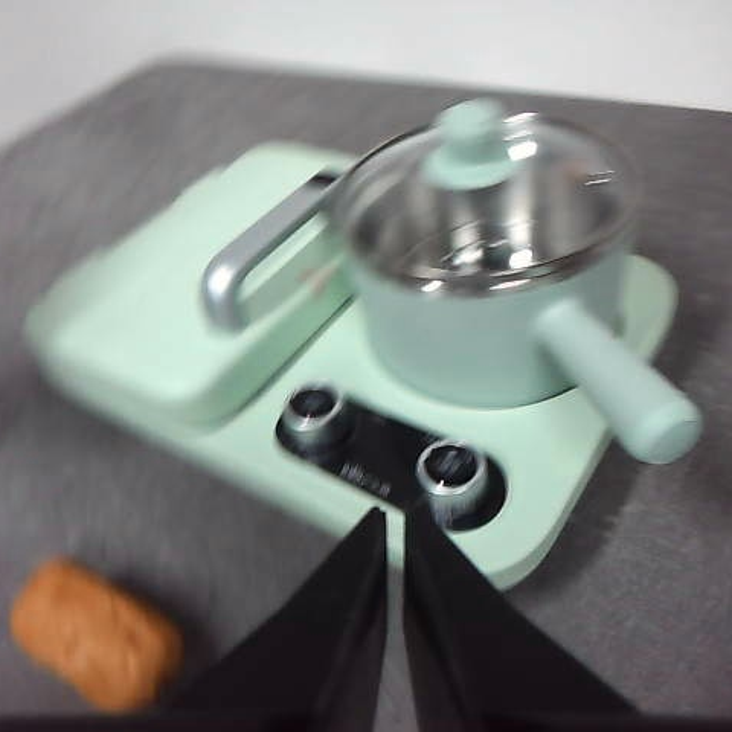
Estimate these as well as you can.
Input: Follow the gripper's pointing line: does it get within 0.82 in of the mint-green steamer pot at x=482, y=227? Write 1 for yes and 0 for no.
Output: 0
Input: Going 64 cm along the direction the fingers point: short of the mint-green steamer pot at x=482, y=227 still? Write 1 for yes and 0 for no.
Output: 0
